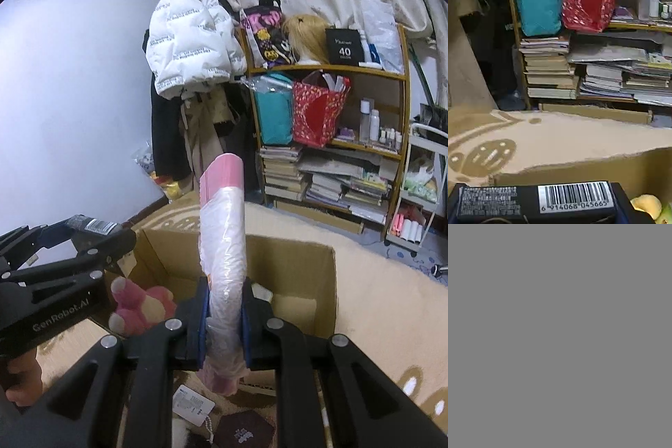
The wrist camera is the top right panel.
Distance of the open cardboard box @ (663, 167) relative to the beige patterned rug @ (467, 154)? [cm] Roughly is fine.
~31 cm
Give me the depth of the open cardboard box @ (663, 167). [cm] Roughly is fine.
~24 cm
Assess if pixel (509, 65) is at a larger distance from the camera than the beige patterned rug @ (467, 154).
yes
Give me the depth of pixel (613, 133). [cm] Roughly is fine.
~43 cm
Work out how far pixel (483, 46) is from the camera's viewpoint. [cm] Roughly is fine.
~104 cm
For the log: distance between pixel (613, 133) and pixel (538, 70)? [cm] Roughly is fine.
~66 cm
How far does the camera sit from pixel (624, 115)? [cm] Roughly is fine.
~110 cm
